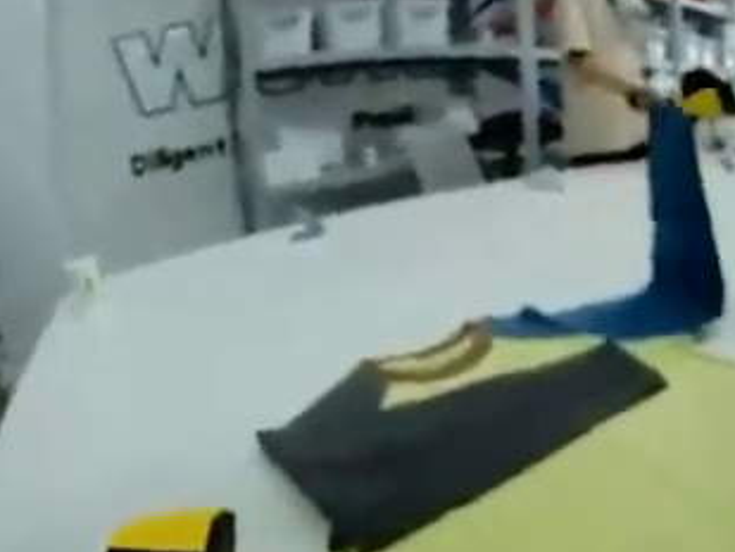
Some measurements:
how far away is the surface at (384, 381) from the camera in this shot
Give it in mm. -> Approx. 436 mm
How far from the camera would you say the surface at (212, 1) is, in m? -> Approx. 2.389 m
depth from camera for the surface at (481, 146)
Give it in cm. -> Approx. 267.3 cm
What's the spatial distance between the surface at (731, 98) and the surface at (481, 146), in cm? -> Approx. 238.8 cm
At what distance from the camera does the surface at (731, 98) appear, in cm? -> Approx. 36.3 cm
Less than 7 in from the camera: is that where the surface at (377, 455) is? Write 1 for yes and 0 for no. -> 0
